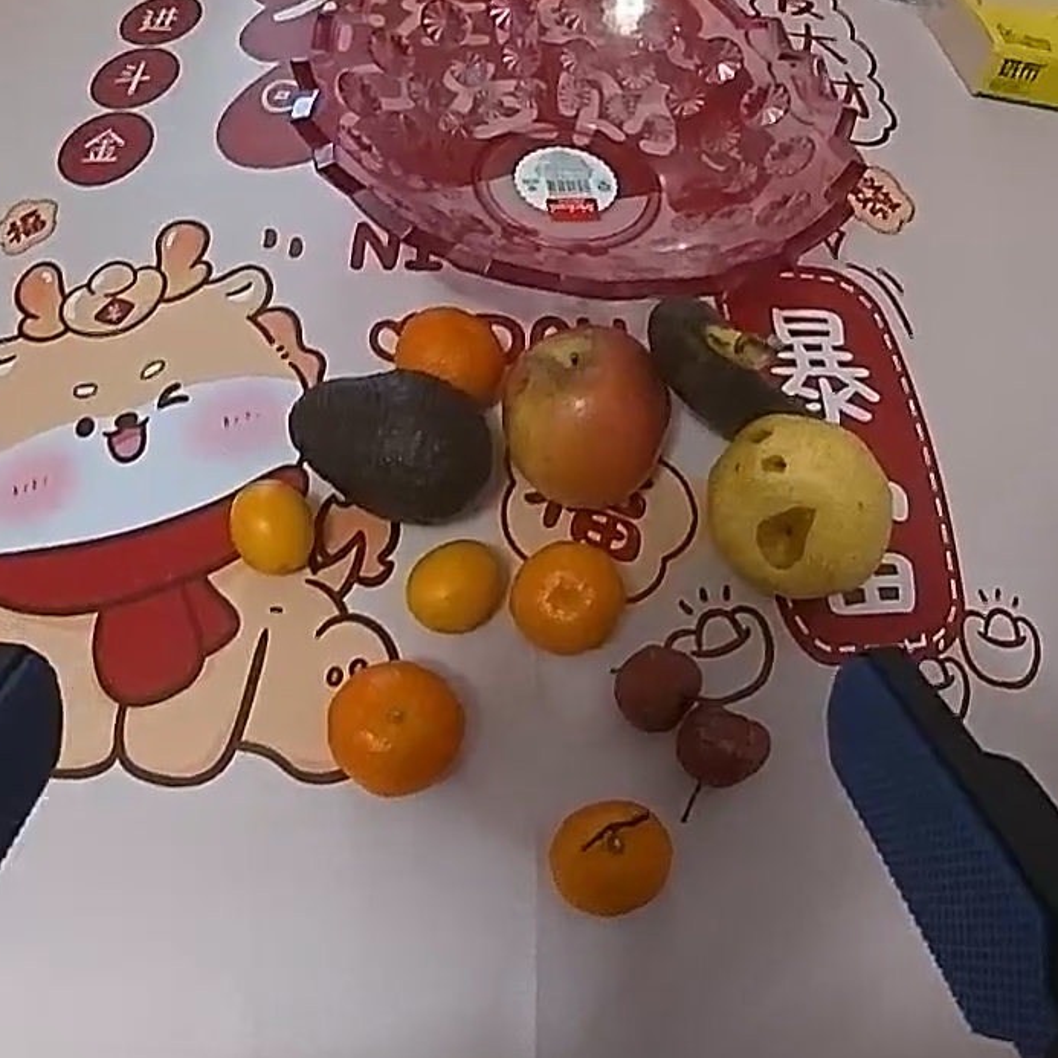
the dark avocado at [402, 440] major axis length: 7.9 cm
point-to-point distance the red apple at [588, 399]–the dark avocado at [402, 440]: 6.9 cm
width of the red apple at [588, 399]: 6.3 cm
